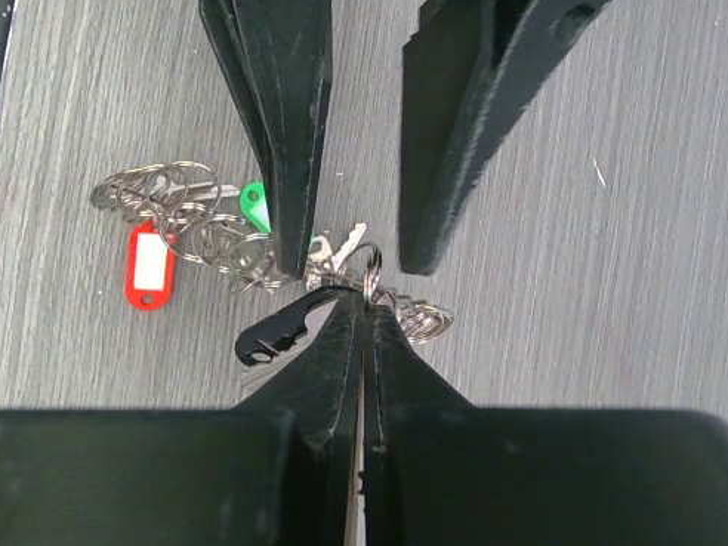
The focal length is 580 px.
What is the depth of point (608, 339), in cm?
43.5
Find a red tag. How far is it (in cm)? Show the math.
Pixel: (150, 284)
Edge pixels: (147, 310), (154, 229)
Apparent size = sqrt((154 - 147)**2 + (310 - 229)**2) = 81 px
True size ~ 4.2 cm
Distance = focal length * true size / apparent size = 580 * 4.2 / 81 = 30.1 cm
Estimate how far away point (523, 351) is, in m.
0.402
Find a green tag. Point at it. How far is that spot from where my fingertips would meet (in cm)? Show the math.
Where the fingertips would meet: at (362, 313), depth ~ 14.9 cm
Green tag: at (247, 206), depth ~ 31.4 cm
Ahead = object depth - fingertip depth = 31.4 - 14.9 = 16.5 cm
Right of the fingertips ~ -6.5 cm
Down from the fingertips ~ -3.8 cm
Straight-line distance = sqrt(ahead**2 + right**2 + down**2) = sqrt(16.5**2 + (-6.5)**2 + (-3.8)**2) = 18.1 cm
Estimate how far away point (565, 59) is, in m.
0.403
